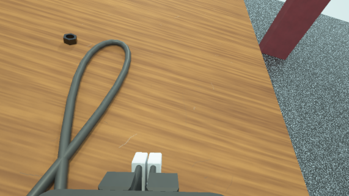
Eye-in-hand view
distance from camera to the nut at (70, 39) (centimetres): 21.1
nearest pick (the spot at (139, 135), the spot at (121, 10)): spot at (139, 135)
the spot at (302, 107) observed depth (centimetres): 155.9
range offset the spot at (161, 52) behind the spot at (176, 152) (centimetres): 9.7
